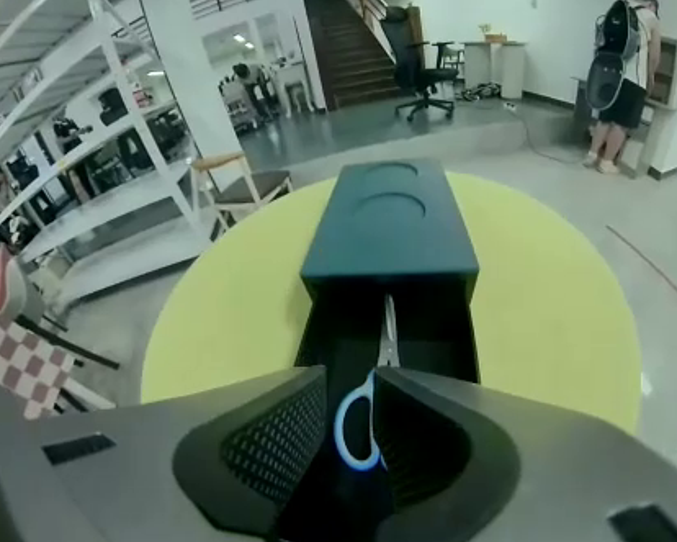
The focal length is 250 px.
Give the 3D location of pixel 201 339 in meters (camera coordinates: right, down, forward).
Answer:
(-0.156, 0.081, 0.264)

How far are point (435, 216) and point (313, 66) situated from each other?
3351 mm

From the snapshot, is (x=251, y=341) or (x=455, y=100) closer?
(x=251, y=341)

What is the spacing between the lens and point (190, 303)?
1.003 ft

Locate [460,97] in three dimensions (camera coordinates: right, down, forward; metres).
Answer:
(1.459, -2.061, 2.307)

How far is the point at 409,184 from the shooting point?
0.27 m

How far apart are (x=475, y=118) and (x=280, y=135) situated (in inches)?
75.35

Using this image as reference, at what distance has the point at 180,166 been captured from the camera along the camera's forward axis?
1321 millimetres

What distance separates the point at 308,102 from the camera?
2.95 metres

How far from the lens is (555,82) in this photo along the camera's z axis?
1.67 meters

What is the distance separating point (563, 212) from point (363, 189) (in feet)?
5.32

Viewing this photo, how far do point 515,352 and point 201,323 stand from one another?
332 mm

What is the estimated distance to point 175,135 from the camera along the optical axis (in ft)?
6.44

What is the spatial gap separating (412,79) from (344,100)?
1283 mm

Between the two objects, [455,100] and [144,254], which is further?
[455,100]

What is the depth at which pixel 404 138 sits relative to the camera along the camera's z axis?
160.9 centimetres

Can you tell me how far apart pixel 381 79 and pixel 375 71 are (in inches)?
7.60

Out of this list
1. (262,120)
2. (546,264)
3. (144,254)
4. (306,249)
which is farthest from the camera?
(262,120)

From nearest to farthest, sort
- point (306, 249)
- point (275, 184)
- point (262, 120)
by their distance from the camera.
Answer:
point (306, 249)
point (275, 184)
point (262, 120)

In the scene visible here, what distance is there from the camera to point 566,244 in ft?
0.76

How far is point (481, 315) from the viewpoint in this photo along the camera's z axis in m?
0.21

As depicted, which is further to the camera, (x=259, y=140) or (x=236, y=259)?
(x=259, y=140)

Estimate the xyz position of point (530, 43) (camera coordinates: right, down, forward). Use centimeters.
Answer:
(224.1, -260.3, 165.0)
